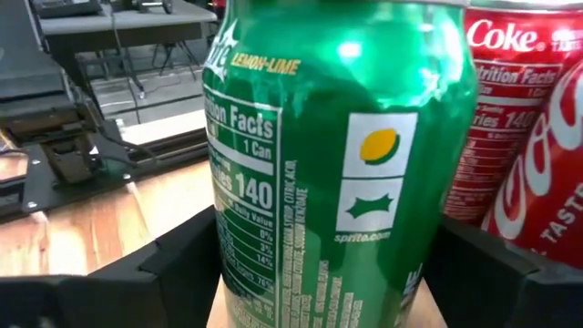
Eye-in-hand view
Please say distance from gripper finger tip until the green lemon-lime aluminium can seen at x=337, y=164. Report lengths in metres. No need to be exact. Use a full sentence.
Right now, the green lemon-lime aluminium can seen at x=337, y=164 is 0.05 m from the gripper tips.
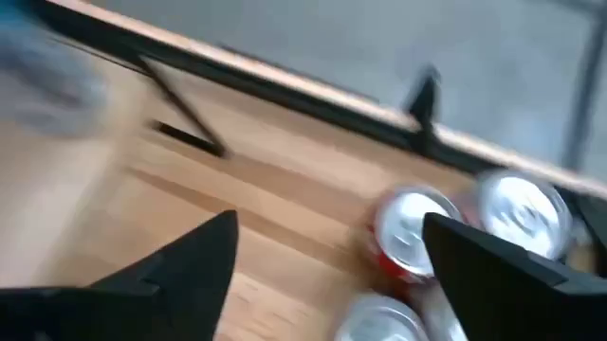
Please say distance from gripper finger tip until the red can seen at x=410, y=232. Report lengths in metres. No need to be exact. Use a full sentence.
Right now, the red can seen at x=410, y=232 is 0.10 m from the gripper tips.
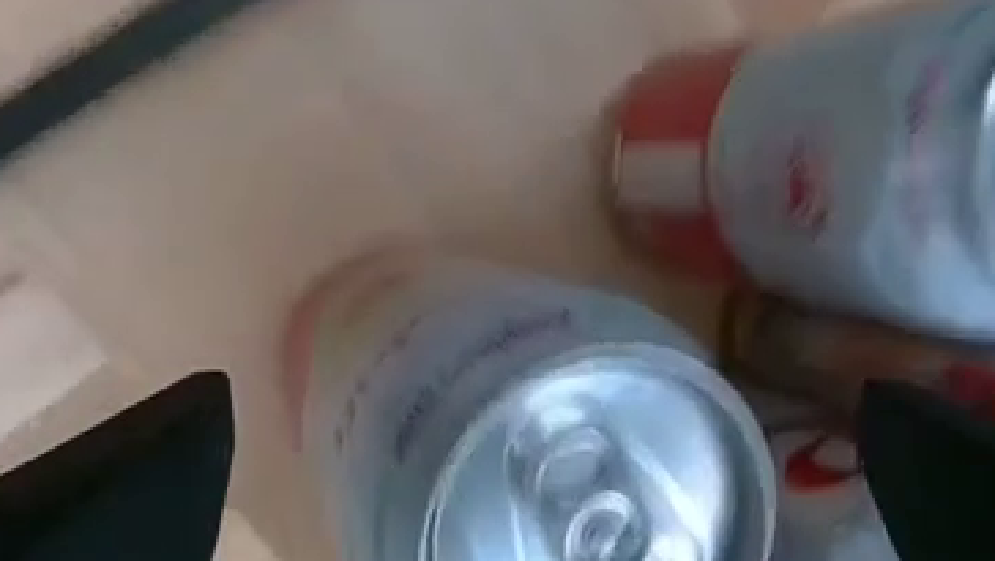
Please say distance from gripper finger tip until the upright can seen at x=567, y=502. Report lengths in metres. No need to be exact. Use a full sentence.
Right now, the upright can seen at x=567, y=502 is 0.02 m from the gripper tips.
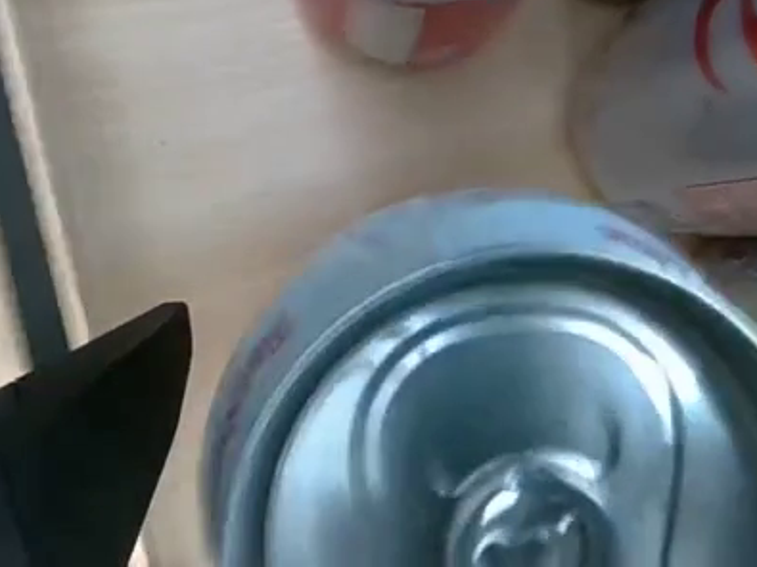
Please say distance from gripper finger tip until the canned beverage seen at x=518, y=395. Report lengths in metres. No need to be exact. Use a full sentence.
Right now, the canned beverage seen at x=518, y=395 is 0.05 m from the gripper tips.
